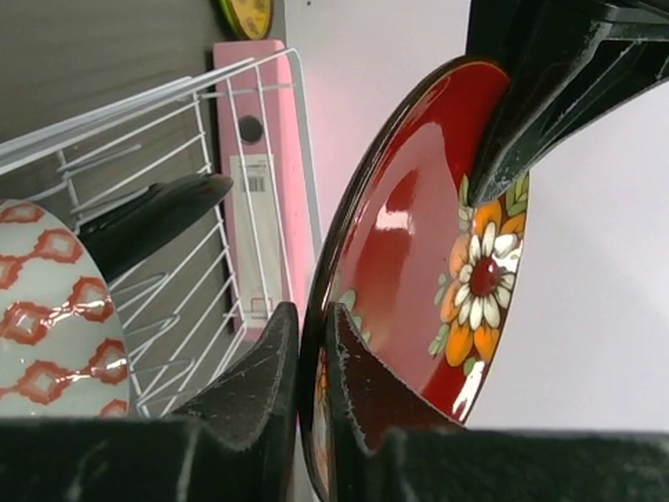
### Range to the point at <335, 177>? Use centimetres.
83.3 cm

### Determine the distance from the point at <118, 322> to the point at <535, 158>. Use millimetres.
172 mm

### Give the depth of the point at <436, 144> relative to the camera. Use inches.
7.2 in

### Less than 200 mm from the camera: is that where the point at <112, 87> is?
nope

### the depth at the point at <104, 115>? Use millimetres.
382 mm

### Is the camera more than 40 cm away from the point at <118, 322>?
nope

